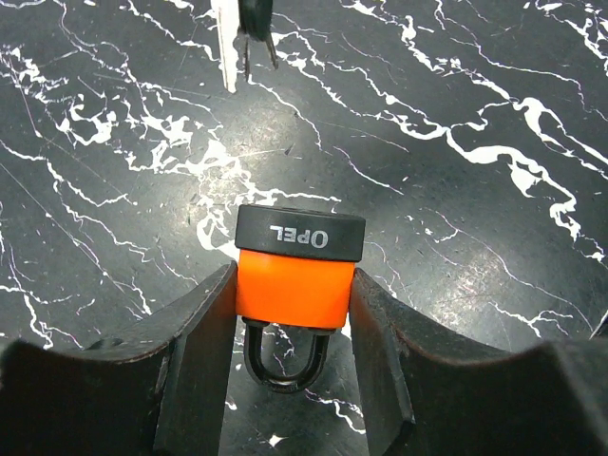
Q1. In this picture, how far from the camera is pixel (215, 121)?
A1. 0.253 m

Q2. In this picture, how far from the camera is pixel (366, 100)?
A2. 0.250 m

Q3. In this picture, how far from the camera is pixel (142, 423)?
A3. 0.061 m

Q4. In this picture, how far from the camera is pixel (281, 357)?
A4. 0.210 m

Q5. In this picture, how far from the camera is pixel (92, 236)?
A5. 0.236 m

